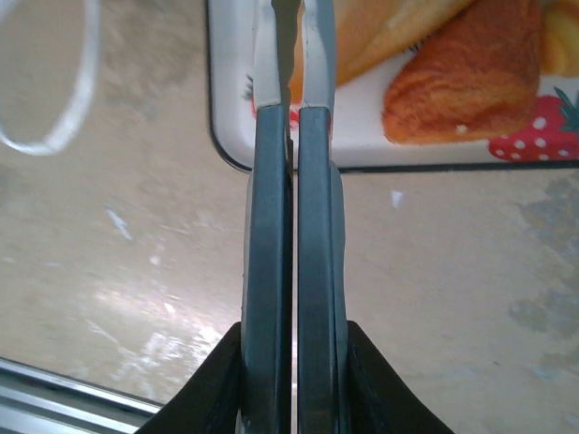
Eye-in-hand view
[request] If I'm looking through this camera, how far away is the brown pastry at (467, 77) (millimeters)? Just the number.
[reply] 250
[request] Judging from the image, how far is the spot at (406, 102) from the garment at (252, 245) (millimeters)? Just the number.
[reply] not visible
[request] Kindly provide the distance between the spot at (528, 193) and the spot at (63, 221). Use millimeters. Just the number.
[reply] 403
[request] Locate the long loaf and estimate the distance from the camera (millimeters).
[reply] (393, 31), 253 mm
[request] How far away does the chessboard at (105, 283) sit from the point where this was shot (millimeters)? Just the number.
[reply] not found
